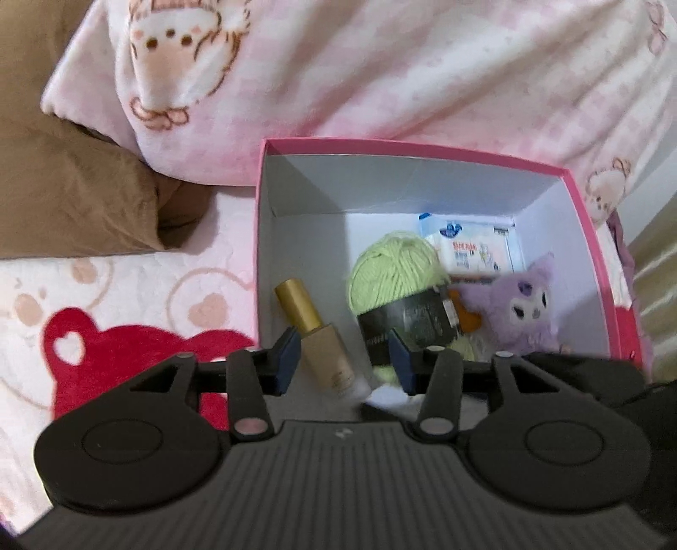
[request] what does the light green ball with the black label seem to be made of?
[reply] yarn
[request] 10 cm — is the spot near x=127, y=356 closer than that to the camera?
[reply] Nope.
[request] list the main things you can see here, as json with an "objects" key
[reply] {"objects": ["open box", "green yarn", "bottle with gold cap", "purple plush toy", "small white and blue packet", "printed blanket", "brown pillow", "black gripper"]}
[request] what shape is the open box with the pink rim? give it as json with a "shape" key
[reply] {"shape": "rectangular"}
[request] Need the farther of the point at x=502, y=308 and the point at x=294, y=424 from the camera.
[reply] point at x=502, y=308
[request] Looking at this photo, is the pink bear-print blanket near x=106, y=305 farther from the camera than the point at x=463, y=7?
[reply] Yep.
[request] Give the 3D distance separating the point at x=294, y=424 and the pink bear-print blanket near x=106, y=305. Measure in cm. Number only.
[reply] 26.5
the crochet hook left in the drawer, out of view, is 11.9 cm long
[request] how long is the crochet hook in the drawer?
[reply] 11.9 cm
